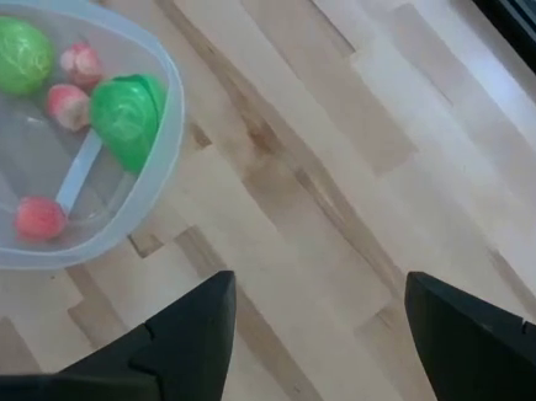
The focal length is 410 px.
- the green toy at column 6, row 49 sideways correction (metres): left by 0.19
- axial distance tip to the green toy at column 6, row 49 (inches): 7
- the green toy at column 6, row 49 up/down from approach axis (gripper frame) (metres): up by 0.07
